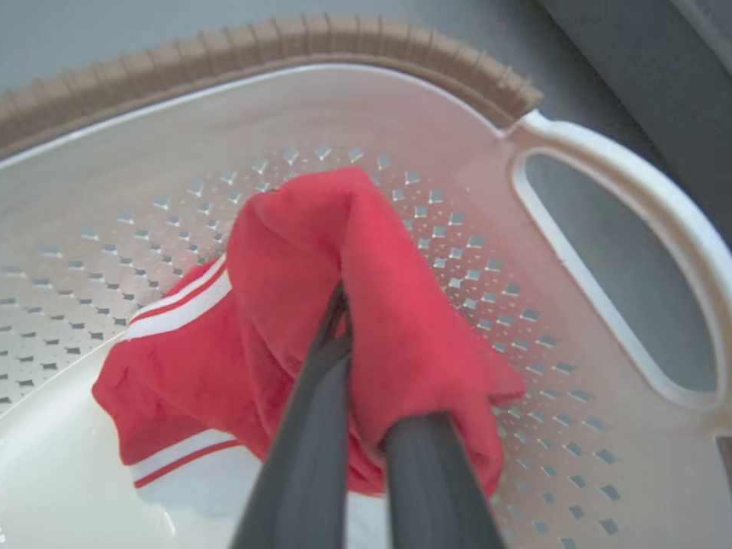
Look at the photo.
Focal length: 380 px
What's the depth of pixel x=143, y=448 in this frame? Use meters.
That's 0.198 m.

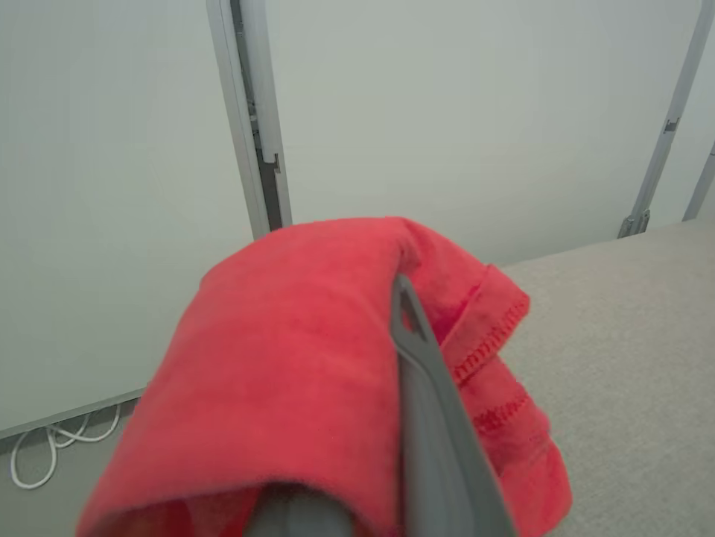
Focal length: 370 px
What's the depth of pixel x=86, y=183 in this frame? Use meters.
That's 0.552 m.

